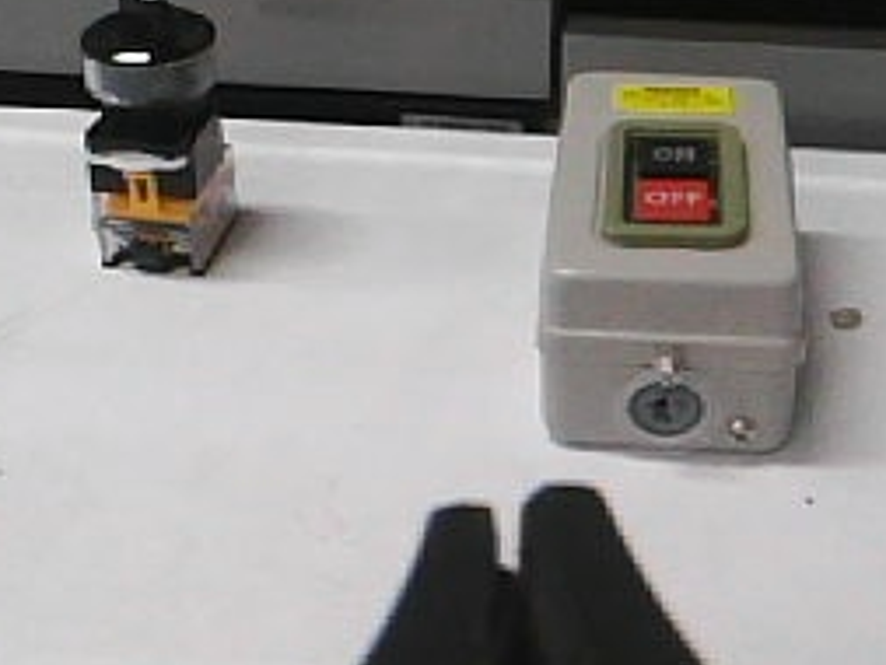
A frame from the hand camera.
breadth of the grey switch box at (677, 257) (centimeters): 5.7
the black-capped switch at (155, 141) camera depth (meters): 0.440
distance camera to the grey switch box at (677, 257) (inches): 14.9
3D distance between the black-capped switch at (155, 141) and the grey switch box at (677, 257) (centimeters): 14.4
